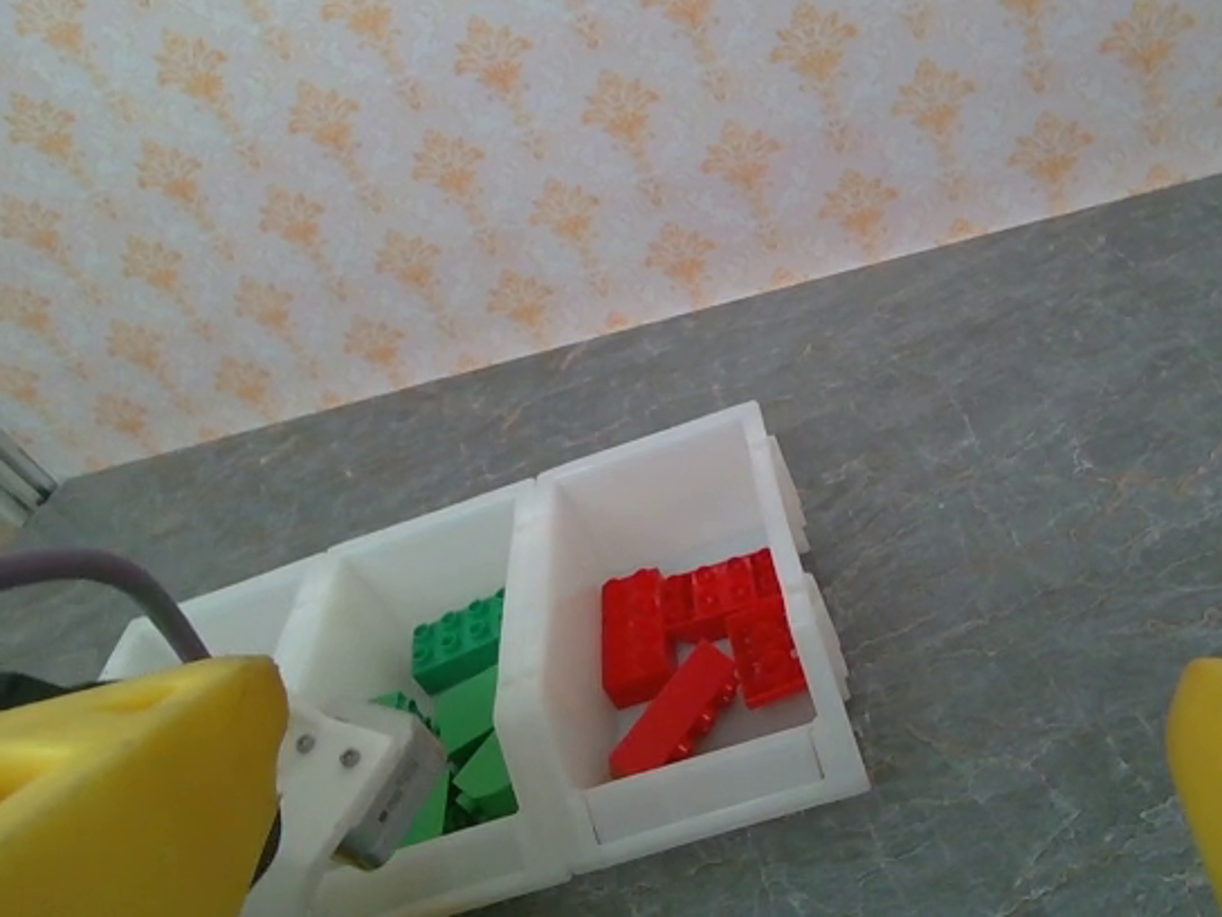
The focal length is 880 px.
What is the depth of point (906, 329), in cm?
58.0
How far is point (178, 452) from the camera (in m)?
0.81
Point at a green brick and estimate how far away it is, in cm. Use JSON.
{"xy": [466, 704], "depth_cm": 40.7}
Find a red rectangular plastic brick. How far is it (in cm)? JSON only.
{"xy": [681, 715], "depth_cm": 36.6}
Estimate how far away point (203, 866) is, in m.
0.08
